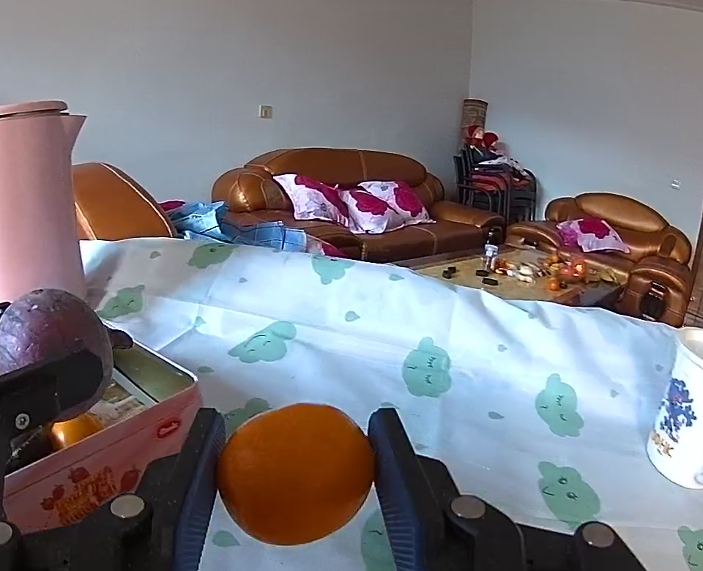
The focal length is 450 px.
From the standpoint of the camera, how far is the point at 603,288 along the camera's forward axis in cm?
199.2

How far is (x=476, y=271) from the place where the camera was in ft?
6.237

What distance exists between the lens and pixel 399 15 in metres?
3.514

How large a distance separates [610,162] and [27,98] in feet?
14.702

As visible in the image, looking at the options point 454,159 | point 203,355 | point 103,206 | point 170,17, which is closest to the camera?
point 203,355

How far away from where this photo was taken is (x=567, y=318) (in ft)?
1.293

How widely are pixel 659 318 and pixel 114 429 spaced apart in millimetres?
3292

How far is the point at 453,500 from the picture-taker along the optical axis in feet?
0.248

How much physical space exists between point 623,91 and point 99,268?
14.469 feet

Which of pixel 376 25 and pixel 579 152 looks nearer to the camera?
pixel 376 25

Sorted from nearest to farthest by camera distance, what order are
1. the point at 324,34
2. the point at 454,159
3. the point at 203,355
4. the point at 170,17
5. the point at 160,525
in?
the point at 160,525, the point at 203,355, the point at 170,17, the point at 324,34, the point at 454,159

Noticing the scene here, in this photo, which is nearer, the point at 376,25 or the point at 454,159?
the point at 376,25

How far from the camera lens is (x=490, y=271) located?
1933 mm

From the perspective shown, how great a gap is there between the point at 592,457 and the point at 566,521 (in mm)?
80

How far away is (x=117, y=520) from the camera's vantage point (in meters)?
0.062

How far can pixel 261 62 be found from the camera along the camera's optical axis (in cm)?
275.8

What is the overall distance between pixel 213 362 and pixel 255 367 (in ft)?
0.121

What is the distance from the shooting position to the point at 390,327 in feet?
1.351

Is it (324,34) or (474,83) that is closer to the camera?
(324,34)

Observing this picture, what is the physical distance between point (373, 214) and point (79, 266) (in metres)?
2.444

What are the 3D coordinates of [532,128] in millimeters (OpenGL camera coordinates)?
(1839, 1563, -4065)

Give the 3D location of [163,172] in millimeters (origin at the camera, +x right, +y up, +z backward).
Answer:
(-1119, 699, -2496)

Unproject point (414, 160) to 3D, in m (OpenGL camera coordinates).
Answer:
(0.550, 1.062, -3.728)
